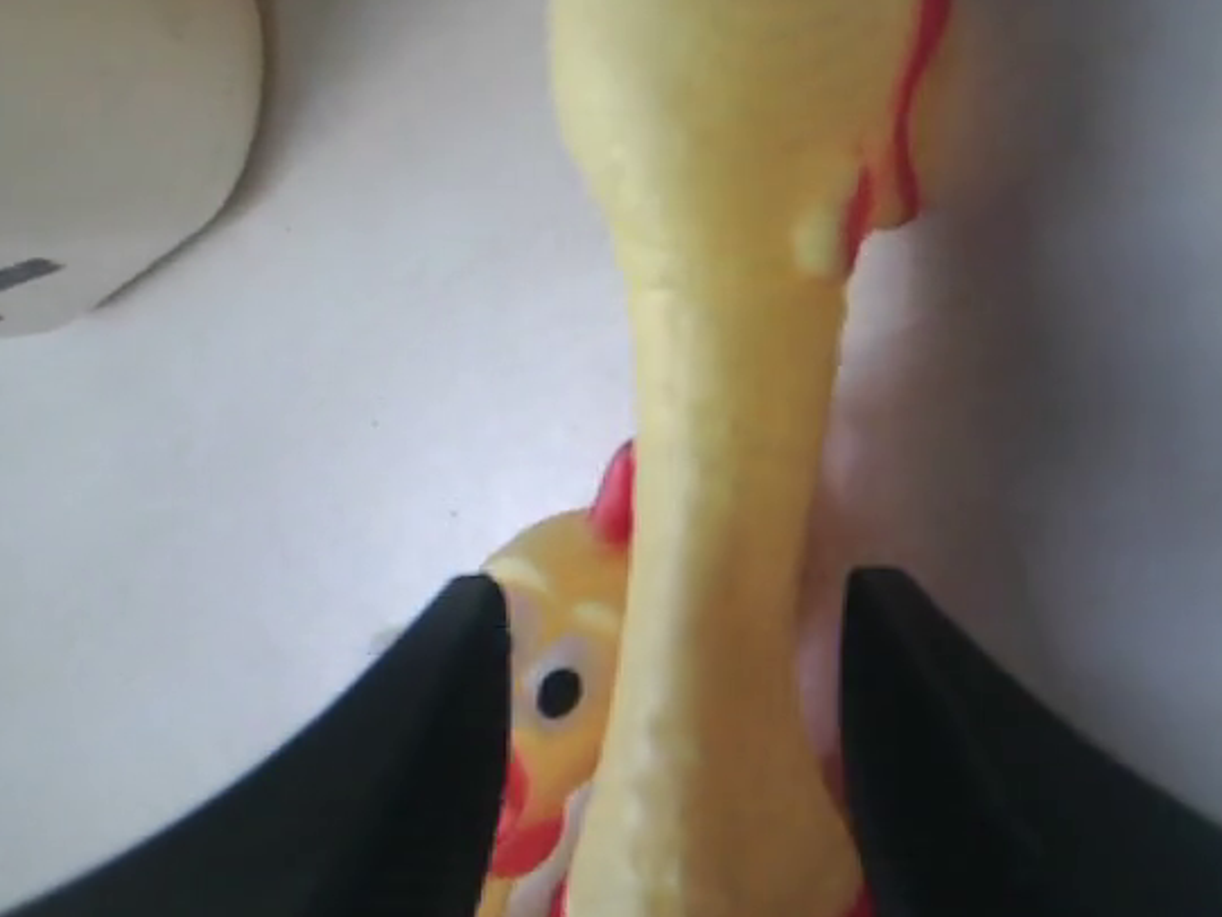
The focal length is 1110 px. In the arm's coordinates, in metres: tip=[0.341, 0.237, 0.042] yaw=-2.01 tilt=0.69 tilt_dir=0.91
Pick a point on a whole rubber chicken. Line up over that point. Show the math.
Whole rubber chicken: pixel (746, 16)
Where the gripper would land: (768, 594)
Offset right in the picture ≈ -0.003 m
Offset up in the picture ≈ 0.067 m
Picture right, in the arm's axes = (cos(yaw), sin(yaw)) = (cos(-2.01), sin(-2.01)) = (-0.425, -0.905)
Picture up, in the arm's axes = (-sin(yaw), cos(yaw)) = (0.905, -0.425)
Move = offset right · picture right + offset up · picture up = -0.003 · (-0.425, -0.905) + 0.067 · (0.905, -0.425) = (0.062, -0.026) m
Goal = tip + move = (0.341, 0.237) + (0.062, -0.026) = (0.403, 0.211) m
Distance to move = √(0.062² + (-0.026)²) = 0.067 m
Lined up before moving (within 0.02 m)? 0.067 ≥ 0.02, so no
